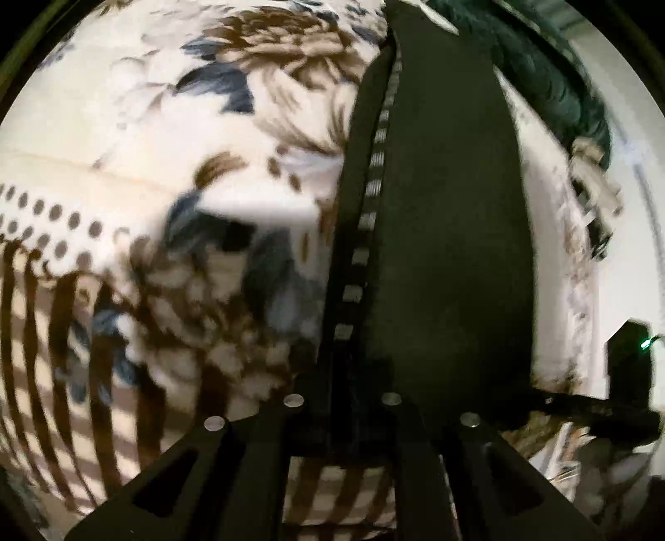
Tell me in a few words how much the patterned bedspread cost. Can't tell from the photo.
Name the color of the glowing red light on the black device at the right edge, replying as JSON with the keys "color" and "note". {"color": "green", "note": "The light is green, not red."}
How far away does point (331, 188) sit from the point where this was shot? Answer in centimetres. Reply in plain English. 14 centimetres, roughly.
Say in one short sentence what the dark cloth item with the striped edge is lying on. It is lying on a bedspread with a flower pattern.
